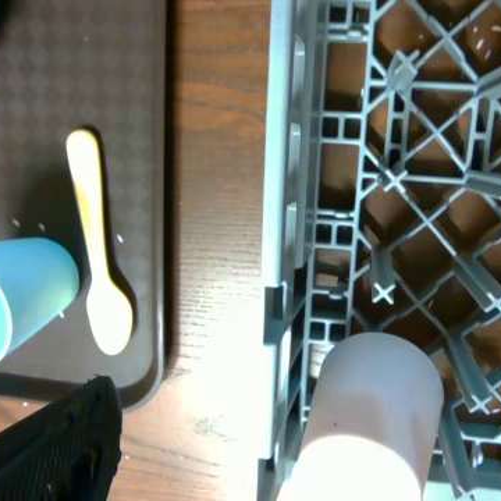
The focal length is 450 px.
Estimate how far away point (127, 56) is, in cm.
29.7
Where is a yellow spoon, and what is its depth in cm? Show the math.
Pixel: (110, 311)
Edge pixels: (73, 132), (118, 353)
Apparent span = √((118 − 73)² + (353 − 132)²) = 226 px
Actual span ≈ 16.1 cm
Distance from the camera = focal length × actual span ÷ apparent span = 450 × 16.1 ÷ 226 = 32.1 cm
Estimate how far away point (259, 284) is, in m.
0.32
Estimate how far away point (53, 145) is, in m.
0.32
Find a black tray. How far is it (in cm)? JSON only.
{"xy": [67, 71], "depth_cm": 30.4}
